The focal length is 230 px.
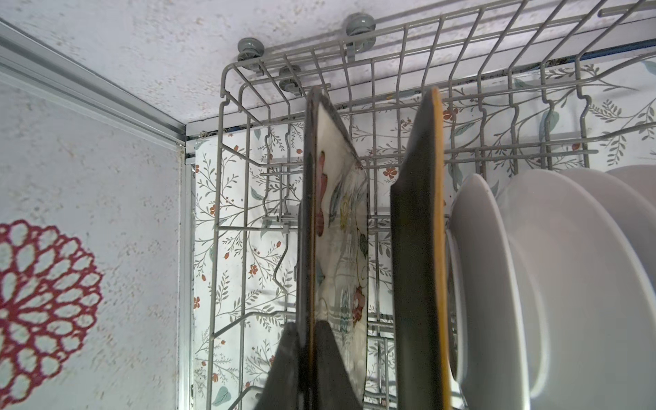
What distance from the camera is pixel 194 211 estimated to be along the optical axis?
13.85 inches

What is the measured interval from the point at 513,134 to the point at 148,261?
51.8cm

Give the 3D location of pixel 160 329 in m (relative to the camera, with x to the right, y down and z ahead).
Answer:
(-0.276, 0.192, 0.362)

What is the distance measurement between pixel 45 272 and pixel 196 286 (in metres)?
0.16

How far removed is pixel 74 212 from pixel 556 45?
0.56 m

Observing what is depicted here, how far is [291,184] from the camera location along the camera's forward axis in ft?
1.04

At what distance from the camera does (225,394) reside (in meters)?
0.31

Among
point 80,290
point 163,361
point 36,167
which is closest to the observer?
point 36,167

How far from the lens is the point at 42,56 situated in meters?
0.22

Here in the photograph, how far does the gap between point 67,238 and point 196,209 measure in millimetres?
146

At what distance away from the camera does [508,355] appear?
0.345 ft

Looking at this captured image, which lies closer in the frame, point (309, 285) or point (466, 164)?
point (309, 285)

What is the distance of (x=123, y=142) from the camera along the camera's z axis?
32.3 cm

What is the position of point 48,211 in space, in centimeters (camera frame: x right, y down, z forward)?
(-31.8, 0.7, 23.6)

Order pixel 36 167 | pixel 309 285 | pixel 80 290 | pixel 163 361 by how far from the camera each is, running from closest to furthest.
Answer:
1. pixel 309 285
2. pixel 36 167
3. pixel 80 290
4. pixel 163 361

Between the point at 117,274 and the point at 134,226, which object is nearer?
the point at 117,274

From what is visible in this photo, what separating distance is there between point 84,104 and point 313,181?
1.207 feet

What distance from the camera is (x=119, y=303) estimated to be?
303mm

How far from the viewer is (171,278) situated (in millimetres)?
386

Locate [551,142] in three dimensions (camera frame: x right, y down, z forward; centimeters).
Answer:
(22.9, -6.1, 25.9)

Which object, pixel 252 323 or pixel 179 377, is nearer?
pixel 252 323

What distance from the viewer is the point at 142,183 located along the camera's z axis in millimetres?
349

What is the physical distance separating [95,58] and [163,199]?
0.681 ft
